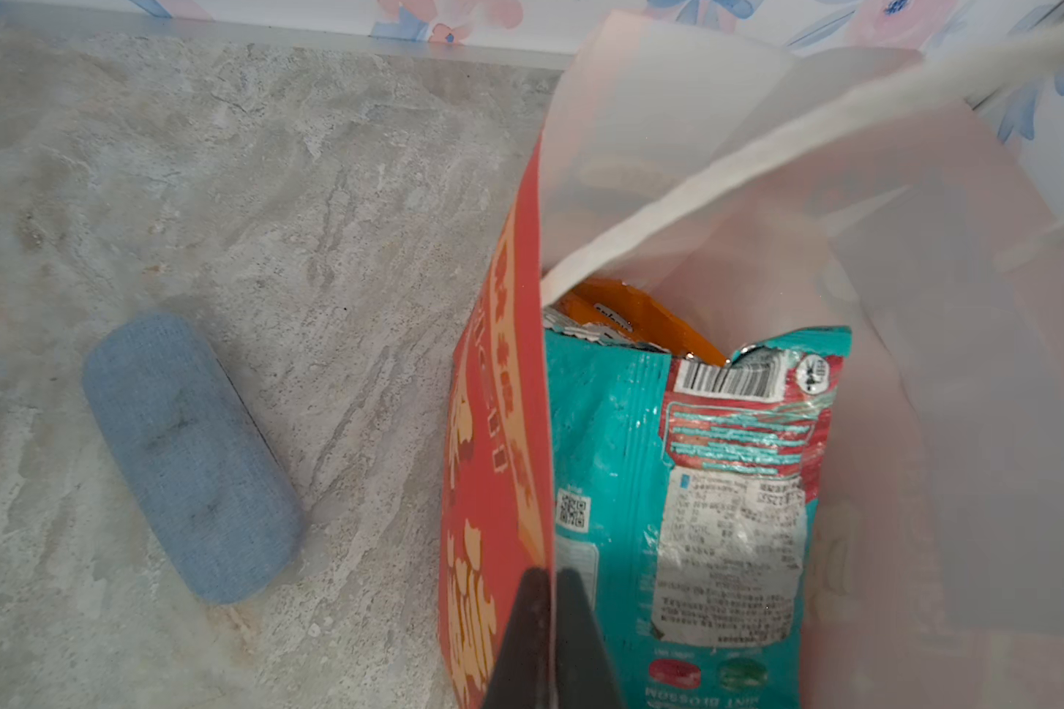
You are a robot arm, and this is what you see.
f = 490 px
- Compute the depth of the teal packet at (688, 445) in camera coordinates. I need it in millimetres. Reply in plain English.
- In camera coordinates, the teal packet at (688, 445) has a depth of 161 mm.
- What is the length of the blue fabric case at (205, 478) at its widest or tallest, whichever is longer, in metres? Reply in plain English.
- The estimate for the length of the blue fabric case at (205, 478) is 0.157 m.
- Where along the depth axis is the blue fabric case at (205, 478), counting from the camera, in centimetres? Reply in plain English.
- The blue fabric case at (205, 478) appears at a camera distance of 25.5 cm.
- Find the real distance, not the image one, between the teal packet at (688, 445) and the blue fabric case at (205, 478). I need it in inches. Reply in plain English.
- The 3D distance between the teal packet at (688, 445) and the blue fabric case at (205, 478) comes to 9.8 in.
